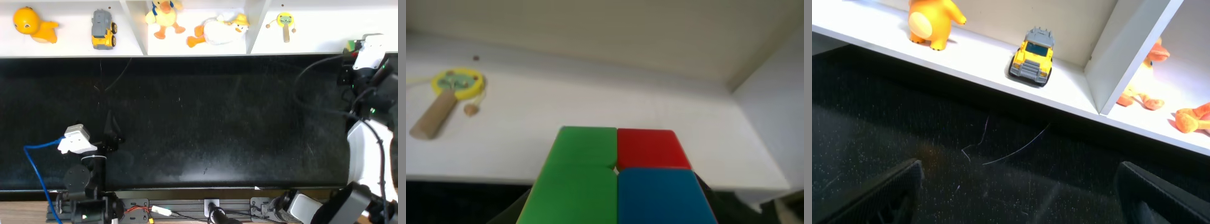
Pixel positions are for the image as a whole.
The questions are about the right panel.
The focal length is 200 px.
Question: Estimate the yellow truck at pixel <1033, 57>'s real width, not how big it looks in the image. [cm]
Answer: Approximately 5.3 centimetres

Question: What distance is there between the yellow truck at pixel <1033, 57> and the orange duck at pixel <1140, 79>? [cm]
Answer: Approximately 19.3 centimetres

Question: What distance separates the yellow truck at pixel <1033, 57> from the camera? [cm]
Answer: Approximately 29.3 centimetres

